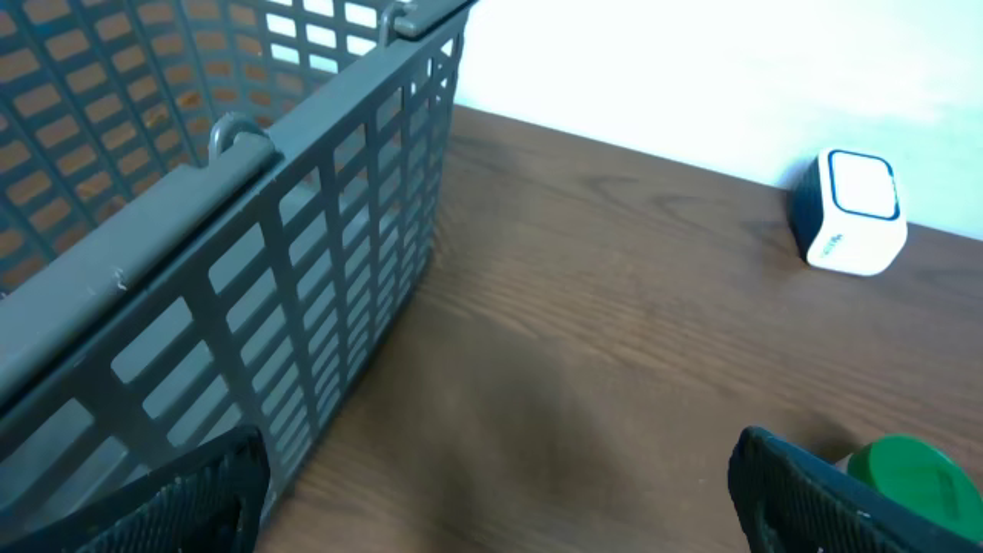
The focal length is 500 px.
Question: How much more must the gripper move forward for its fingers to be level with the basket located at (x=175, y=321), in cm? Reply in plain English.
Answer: The remaining forward travel before the fingers are even with the basket located at (x=175, y=321) is 5.7 cm.

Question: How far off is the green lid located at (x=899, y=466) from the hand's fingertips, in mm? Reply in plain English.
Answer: The gap between the jaw tips and the green lid located at (x=899, y=466) is about 337 mm.

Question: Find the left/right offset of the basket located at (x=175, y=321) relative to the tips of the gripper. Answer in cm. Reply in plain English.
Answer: Compared with the fingertips, the basket located at (x=175, y=321) sits off to the side by 9.6 cm left.

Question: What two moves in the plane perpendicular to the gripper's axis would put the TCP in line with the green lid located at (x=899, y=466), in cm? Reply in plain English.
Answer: Aligning the claw with the green lid located at (x=899, y=466) in gripper coordinates takes 25.0 cm right and 16.7 cm down.

